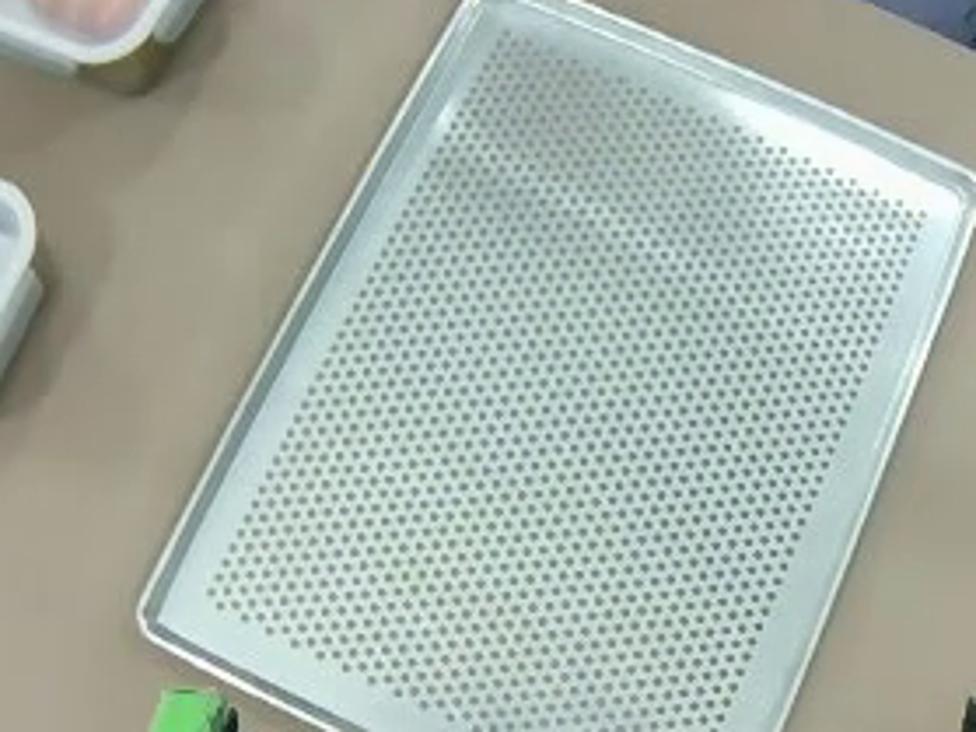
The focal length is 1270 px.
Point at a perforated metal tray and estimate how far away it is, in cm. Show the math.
Location: (529, 506)
Edge pixels: (299, 294), (850, 544)
Size in pixels = sqrt((850 - 299)^2 + (544 - 294)^2) = 605 px
Physical size ≈ 30.8 cm
Depth = focal length * physical size / size in pixels = 1270 * 30.8 / 605 = 64.7 cm
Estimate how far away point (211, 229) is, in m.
0.650
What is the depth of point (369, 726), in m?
0.586
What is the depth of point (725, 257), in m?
0.660
